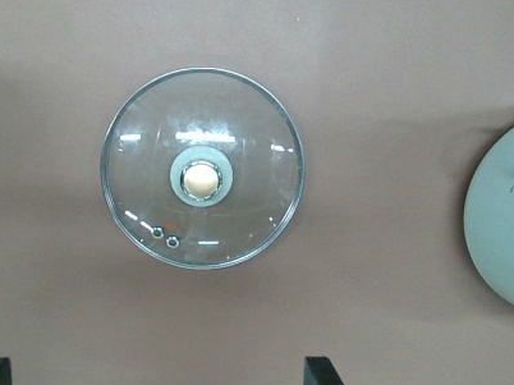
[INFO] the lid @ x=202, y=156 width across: 9.4 in.
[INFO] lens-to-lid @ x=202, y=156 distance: 21.9 in.
